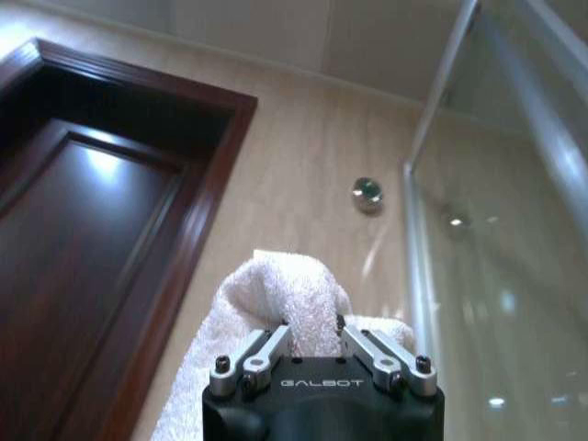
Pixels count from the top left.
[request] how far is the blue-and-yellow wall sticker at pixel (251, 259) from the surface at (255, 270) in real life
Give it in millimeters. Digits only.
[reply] Blue-and-yellow wall sticker not visible
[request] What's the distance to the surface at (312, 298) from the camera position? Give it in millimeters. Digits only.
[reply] 206
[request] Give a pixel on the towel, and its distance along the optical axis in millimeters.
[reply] (280, 299), 211 millimeters
